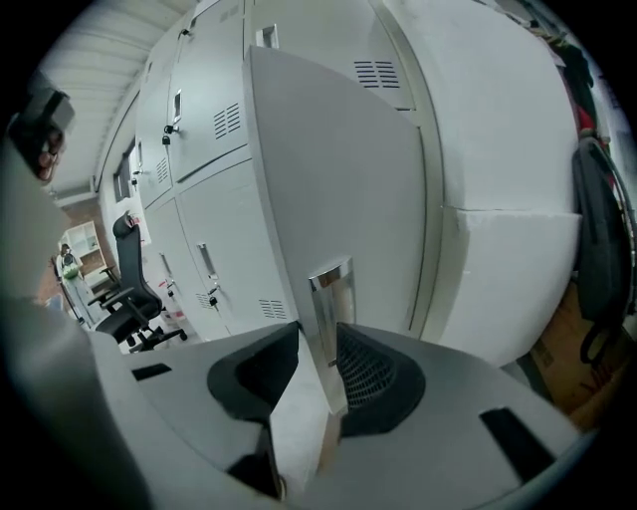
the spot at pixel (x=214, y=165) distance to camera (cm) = 25.6
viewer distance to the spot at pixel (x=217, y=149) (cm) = 24.1
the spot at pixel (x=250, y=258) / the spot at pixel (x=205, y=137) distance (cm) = 29.6
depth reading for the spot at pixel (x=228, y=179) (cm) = 26.3
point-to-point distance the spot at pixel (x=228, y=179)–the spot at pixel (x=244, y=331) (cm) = 45.9
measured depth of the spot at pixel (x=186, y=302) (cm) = 47.9
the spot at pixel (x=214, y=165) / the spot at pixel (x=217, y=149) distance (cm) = 3.5
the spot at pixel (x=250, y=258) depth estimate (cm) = 32.3
